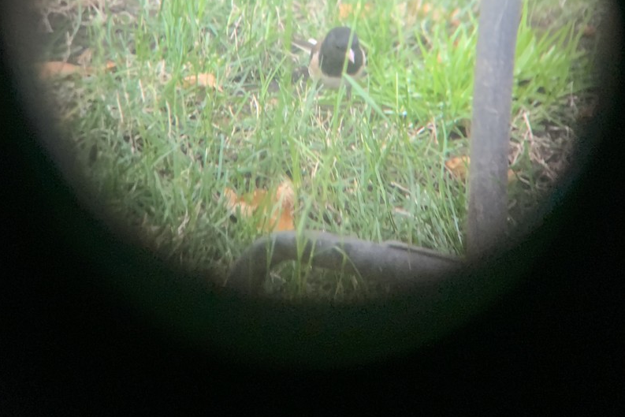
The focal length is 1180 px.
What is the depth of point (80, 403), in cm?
143.1
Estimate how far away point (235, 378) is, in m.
1.45
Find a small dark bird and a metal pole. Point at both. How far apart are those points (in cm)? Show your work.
Small dark bird: at (336, 57), depth ≈ 167.7 cm
Metal pole: at (501, 42), depth ≈ 140.9 cm
Offset in the image plane ≈ 18.4 cm
Depth offset = 167.7 - 140.9 = 26.8 cm
Straight-line distance = √(offset in the image plane² + depth offset²) = √(18.4² + 26.8²) = 32.5 cm
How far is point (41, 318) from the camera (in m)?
1.46
